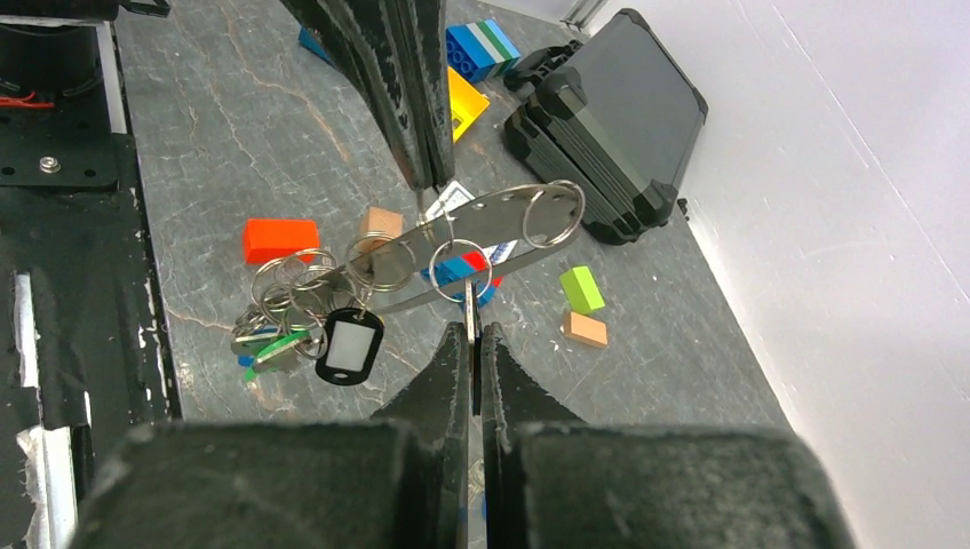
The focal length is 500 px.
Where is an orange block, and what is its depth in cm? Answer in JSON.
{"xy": [273, 237], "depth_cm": 36.8}
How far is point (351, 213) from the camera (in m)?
0.44
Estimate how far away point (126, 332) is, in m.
0.31
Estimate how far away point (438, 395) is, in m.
0.09
